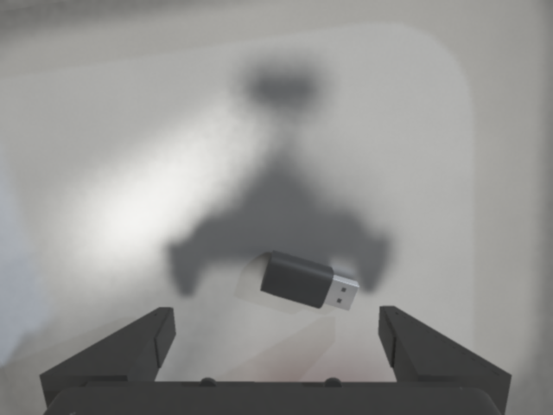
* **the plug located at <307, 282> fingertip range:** 0.8 inches.
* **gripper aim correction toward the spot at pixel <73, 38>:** 2.9 inches to the left, 4.2 inches up.
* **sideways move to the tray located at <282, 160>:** 0.1 inches to the right.
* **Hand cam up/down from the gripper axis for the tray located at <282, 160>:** Up.
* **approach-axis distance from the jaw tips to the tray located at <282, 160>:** 0.6 inches.
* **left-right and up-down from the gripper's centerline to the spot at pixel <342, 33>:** 0.9 inches to the right, 4.2 inches up.
